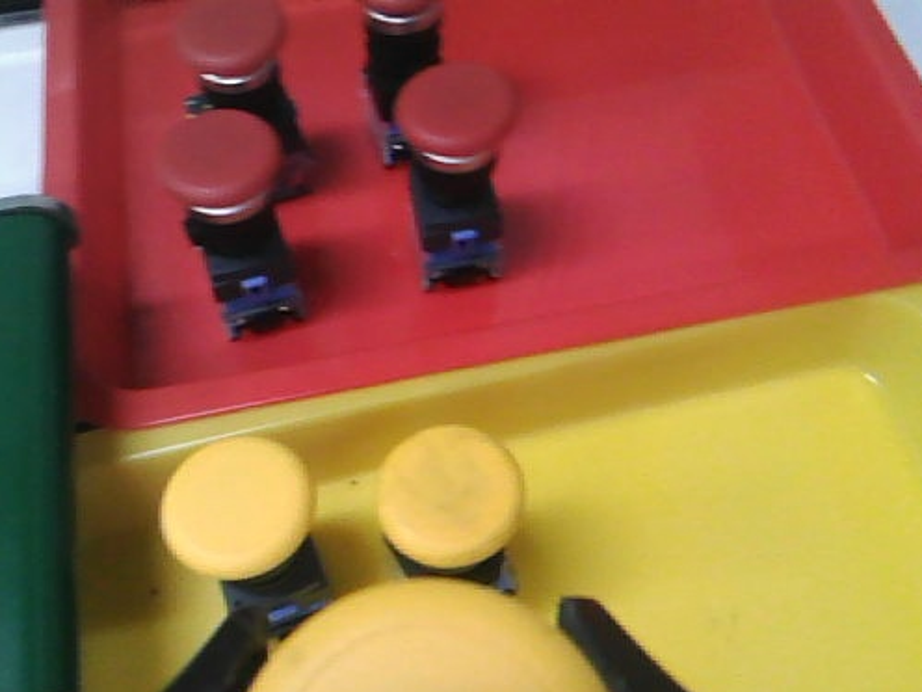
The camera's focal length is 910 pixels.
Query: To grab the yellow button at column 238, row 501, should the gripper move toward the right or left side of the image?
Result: left
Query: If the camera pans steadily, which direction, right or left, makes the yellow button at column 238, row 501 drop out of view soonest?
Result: right
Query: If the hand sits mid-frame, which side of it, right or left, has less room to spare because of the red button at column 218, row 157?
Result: left
